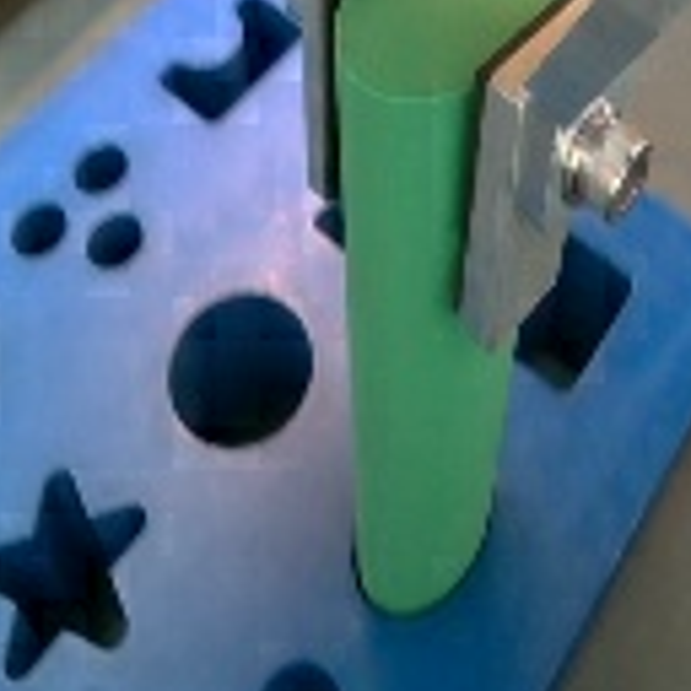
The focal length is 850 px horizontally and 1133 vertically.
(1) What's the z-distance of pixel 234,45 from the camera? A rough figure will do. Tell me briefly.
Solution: 13 inches from the camera.
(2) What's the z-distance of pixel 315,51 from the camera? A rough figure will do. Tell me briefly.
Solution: 5 inches from the camera.
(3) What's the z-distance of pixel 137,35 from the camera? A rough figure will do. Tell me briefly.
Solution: 13 inches from the camera.
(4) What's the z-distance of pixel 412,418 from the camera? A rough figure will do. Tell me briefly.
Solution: 7 inches from the camera.
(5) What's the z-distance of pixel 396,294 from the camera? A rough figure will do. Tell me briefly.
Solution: 6 inches from the camera.
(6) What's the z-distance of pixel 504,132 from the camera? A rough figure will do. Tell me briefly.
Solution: 5 inches from the camera.
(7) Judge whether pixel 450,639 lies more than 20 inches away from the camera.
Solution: No.
